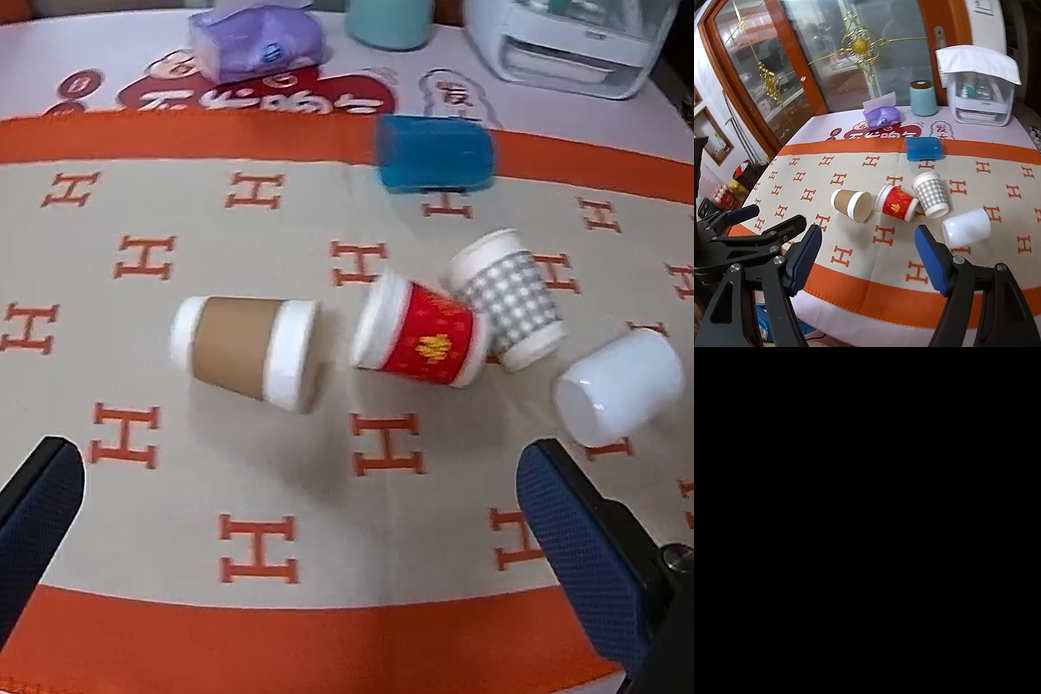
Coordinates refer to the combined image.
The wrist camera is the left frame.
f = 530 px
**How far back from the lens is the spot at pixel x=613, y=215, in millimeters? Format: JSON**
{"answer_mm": 493}

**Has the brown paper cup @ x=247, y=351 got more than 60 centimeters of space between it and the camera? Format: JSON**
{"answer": false}

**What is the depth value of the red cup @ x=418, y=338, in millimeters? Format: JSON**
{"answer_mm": 325}

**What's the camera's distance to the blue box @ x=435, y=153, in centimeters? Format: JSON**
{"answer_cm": 43.0}

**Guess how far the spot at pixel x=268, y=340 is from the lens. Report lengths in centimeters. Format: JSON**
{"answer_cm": 30.2}

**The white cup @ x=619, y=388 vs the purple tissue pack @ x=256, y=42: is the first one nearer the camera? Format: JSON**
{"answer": true}

